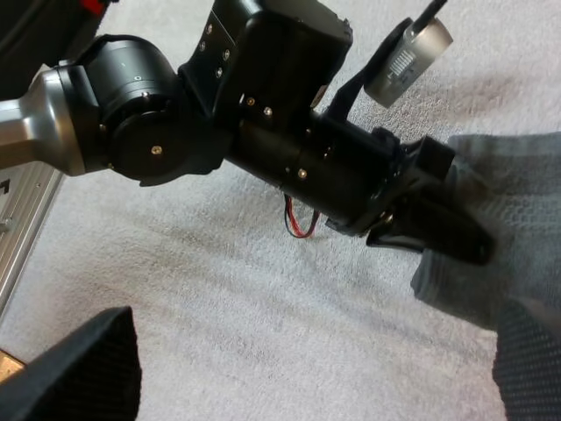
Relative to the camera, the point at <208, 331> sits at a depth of 49.8 cm.
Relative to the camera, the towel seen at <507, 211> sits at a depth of 39.5 cm.
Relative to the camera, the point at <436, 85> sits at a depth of 46.5 cm.
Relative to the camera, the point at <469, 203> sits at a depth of 41.1 cm.
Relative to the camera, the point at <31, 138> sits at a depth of 28.0 cm.
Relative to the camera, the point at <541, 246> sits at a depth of 37.5 cm.
